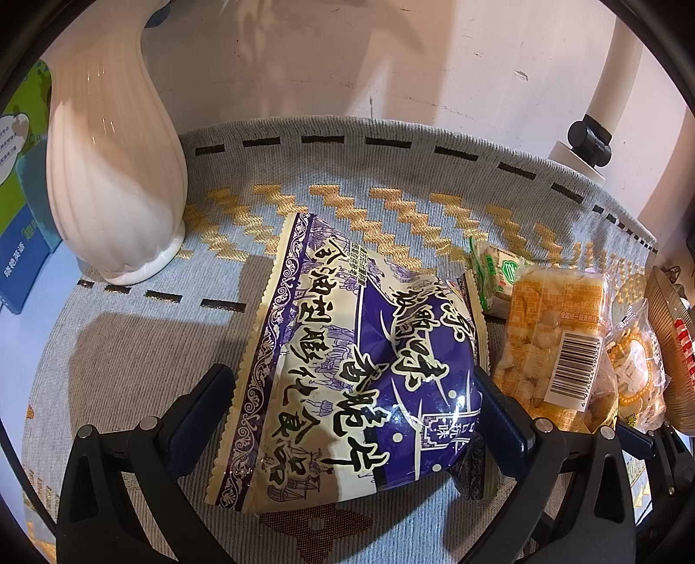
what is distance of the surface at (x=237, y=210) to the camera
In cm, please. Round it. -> Depth: 17 centimetres.
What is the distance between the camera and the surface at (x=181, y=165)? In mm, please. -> Somewhere near 120 millimetres.
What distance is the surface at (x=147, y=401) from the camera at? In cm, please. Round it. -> Roughly 9 centimetres.
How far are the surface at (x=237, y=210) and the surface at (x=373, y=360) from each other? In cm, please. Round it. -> It's about 14 centimetres.
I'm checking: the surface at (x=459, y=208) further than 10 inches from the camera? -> No
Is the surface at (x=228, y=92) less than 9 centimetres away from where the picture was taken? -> No
